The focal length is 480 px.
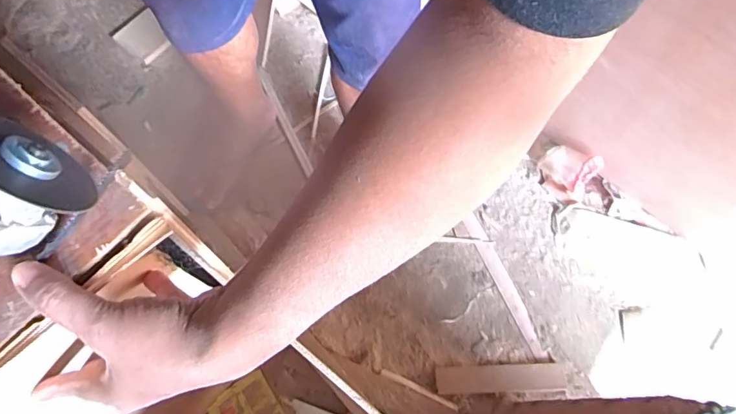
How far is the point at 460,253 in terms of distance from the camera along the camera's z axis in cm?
90.5

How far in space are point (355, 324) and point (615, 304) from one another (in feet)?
1.519

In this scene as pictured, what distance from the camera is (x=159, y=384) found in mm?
287

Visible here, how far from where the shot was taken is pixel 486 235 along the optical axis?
916 mm

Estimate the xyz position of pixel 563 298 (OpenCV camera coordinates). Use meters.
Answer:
(0.348, 0.162, 0.866)

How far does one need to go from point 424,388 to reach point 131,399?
0.587 metres

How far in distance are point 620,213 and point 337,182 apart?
0.839m

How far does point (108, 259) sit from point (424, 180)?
21.6cm

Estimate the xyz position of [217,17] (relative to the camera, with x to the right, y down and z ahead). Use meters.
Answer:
(-0.205, -0.258, 0.652)

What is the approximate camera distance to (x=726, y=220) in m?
0.802

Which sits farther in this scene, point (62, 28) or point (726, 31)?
point (62, 28)

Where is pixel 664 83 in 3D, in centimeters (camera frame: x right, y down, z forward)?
(47.2, -19.7, 76.9)

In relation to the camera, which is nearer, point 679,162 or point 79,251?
point 79,251

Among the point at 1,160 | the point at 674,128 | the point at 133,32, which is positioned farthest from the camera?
the point at 133,32

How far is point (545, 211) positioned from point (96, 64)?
98.2 centimetres

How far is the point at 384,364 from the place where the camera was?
819 millimetres

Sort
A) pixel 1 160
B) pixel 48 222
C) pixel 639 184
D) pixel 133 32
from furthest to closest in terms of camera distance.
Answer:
pixel 133 32
pixel 639 184
pixel 48 222
pixel 1 160

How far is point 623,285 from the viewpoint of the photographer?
87.6cm

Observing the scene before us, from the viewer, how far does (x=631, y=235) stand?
0.905 meters

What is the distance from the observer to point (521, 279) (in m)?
0.885

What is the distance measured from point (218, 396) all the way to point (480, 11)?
749 mm

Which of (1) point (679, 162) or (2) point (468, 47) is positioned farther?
(1) point (679, 162)

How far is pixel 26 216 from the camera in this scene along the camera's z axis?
0.259 metres
